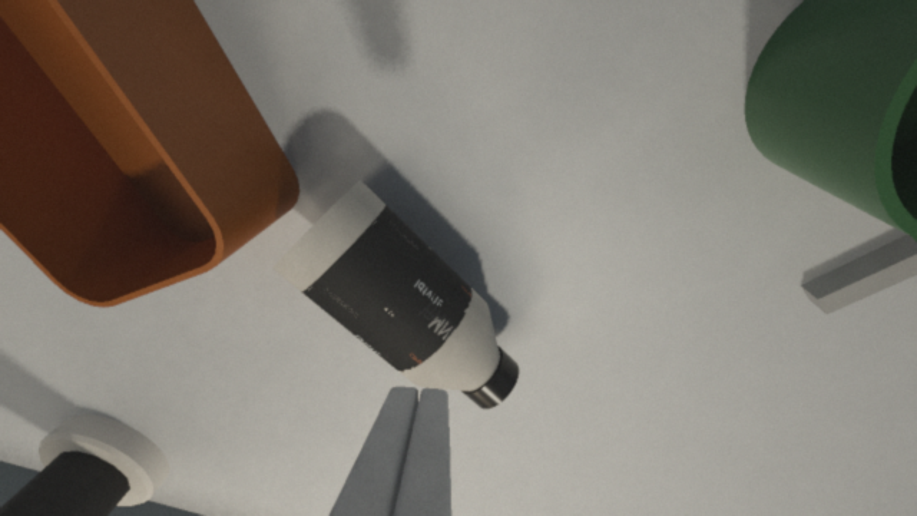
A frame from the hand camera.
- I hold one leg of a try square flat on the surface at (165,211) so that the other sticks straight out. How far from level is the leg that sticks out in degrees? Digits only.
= 89
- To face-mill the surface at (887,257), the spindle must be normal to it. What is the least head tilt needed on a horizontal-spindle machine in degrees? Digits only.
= 1
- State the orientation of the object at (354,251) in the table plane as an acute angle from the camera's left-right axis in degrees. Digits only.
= 47
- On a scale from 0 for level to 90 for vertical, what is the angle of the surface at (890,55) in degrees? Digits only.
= 88
